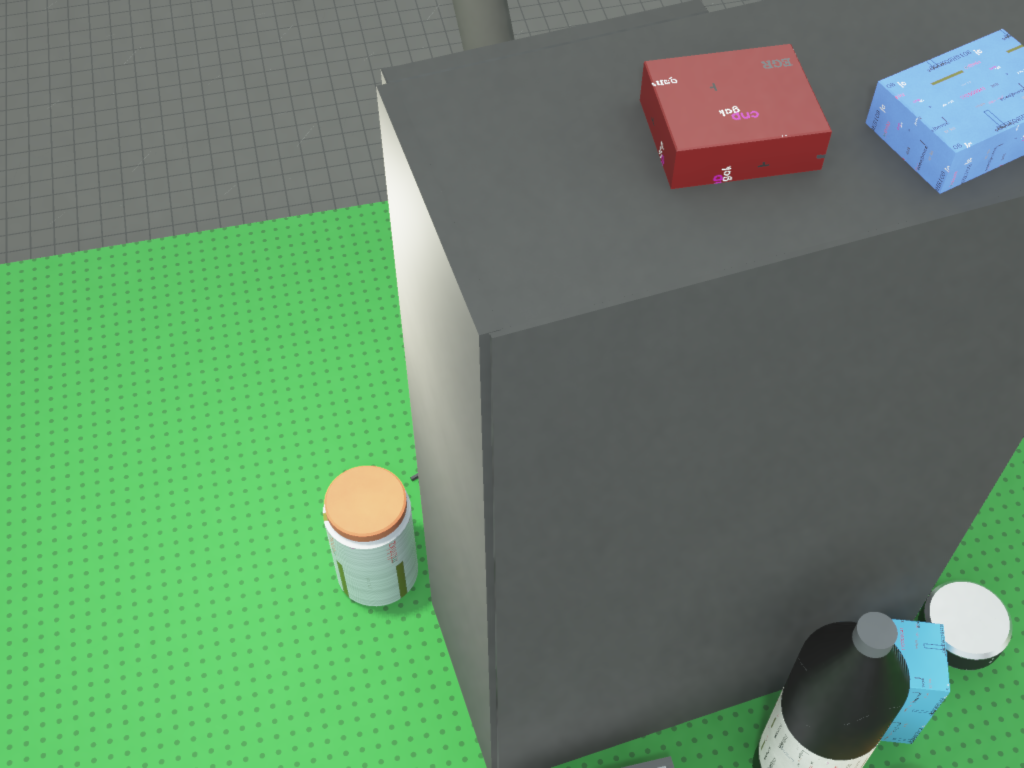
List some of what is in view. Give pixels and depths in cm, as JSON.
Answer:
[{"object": "bottle", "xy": [837, 697], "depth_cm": 97.9}, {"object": "jar", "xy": [371, 535], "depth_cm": 117.9}]

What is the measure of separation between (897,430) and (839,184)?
0.24 metres

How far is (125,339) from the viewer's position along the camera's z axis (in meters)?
1.49

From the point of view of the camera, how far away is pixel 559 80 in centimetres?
74.7

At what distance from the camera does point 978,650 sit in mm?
1232

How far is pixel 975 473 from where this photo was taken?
3.208 feet

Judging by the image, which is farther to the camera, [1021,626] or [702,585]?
[1021,626]

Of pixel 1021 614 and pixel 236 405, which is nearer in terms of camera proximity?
pixel 1021 614

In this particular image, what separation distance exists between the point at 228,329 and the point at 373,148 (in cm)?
139.8

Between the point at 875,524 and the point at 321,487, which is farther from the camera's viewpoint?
the point at 321,487

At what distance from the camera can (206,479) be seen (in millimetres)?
1383

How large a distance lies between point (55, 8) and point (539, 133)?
108.07 inches

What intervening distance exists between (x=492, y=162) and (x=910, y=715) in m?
0.72

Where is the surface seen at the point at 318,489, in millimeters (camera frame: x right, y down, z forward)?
(-209, 114, 1376)

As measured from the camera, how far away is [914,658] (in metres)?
1.13

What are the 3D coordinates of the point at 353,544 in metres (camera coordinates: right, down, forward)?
(-0.148, 0.150, 1.191)

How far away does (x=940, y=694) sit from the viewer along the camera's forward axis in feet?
3.66

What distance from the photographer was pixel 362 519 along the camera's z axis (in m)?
1.19
